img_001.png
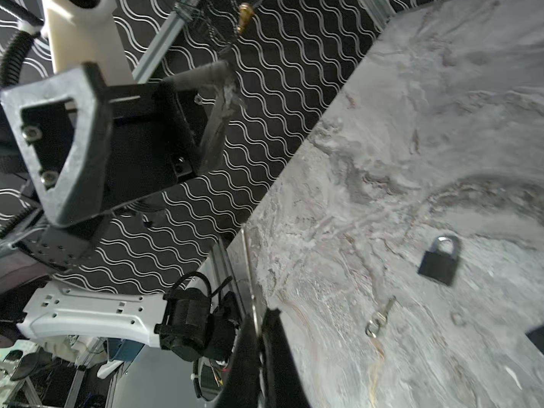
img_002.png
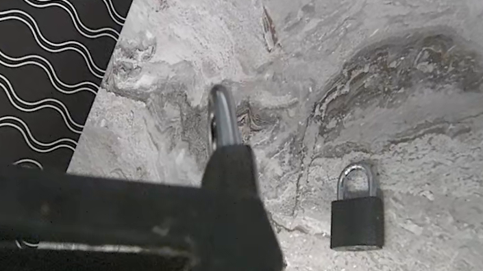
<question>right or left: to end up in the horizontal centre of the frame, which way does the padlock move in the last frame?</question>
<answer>Left.</answer>
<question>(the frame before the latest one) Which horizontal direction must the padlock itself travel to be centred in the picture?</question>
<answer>Left.</answer>
